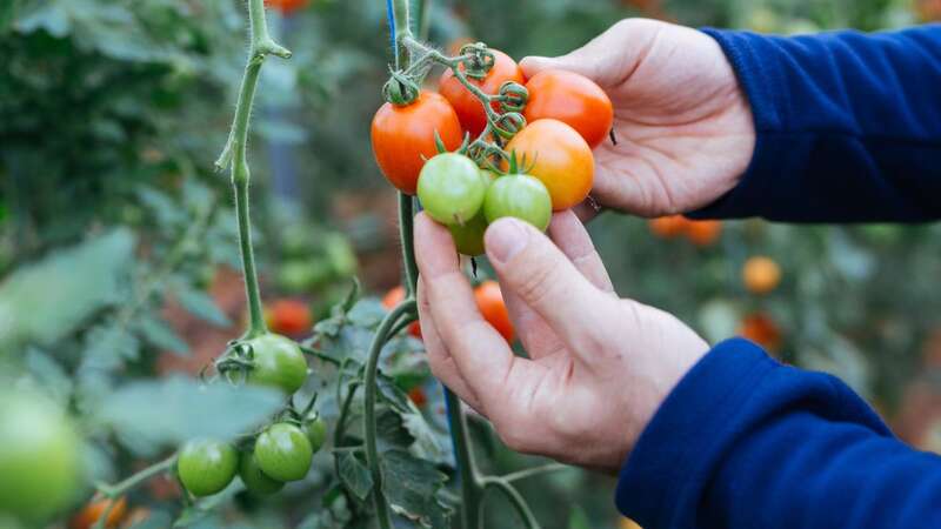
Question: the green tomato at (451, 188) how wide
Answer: 3.4 cm.

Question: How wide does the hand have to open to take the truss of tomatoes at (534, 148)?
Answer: 11.6 cm.

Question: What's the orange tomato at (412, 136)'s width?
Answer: 4.9 cm.

